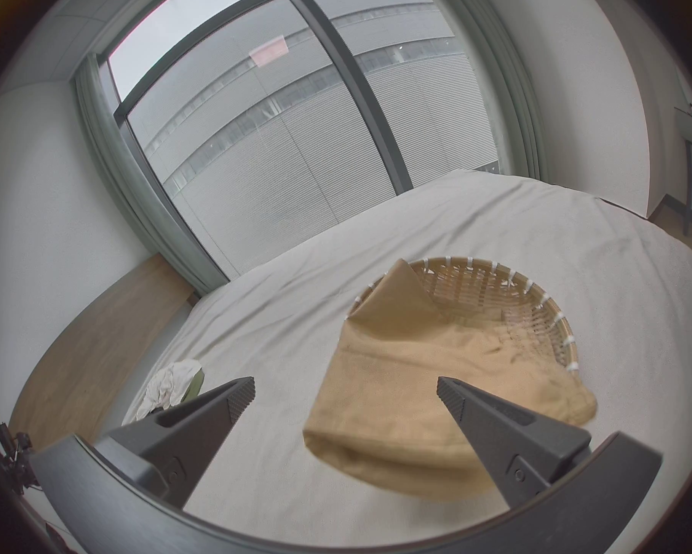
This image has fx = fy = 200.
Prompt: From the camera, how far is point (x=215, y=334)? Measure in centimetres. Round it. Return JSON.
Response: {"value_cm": 67}

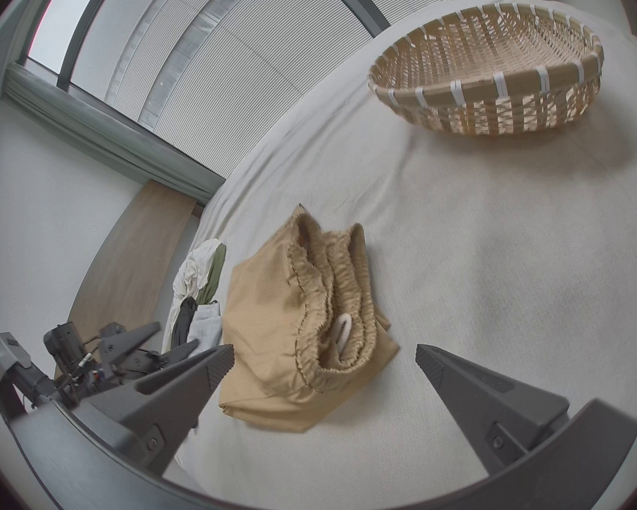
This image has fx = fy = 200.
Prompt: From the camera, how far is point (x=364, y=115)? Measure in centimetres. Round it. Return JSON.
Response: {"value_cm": 31}

